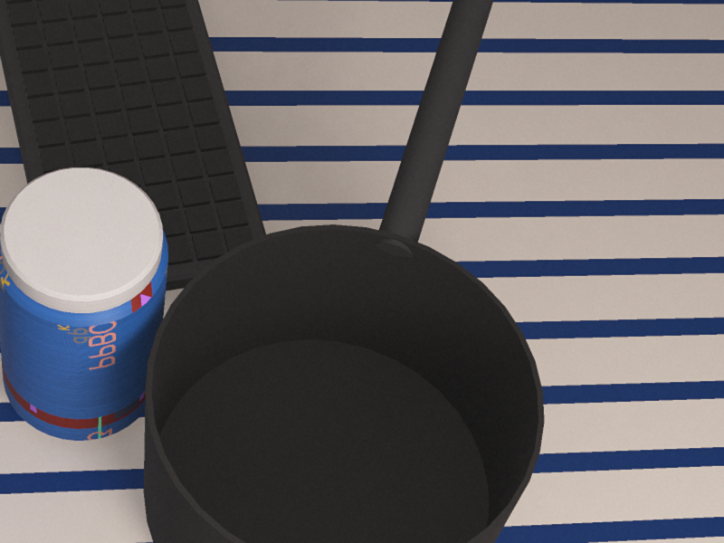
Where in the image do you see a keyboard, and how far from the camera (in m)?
(133, 113), 1.066 m

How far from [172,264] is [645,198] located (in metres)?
0.306

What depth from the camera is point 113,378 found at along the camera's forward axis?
907 millimetres

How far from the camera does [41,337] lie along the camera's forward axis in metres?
0.868

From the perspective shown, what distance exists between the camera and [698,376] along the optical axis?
104.1 centimetres

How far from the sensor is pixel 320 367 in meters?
1.004

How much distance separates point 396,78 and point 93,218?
32.4 cm

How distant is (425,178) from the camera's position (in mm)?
941

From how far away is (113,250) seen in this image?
856mm

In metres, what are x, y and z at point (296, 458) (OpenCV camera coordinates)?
(-0.036, 0.104, 0.971)

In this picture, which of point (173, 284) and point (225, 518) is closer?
point (225, 518)

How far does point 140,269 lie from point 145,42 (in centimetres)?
28.5

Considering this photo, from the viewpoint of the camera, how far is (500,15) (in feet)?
3.845

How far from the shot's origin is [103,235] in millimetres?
859

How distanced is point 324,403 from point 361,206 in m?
0.142

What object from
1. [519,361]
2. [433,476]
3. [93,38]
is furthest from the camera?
[93,38]

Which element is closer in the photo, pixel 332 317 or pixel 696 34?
pixel 332 317

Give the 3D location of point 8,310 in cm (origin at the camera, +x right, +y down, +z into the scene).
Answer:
(-17.6, 2.0, 87.3)
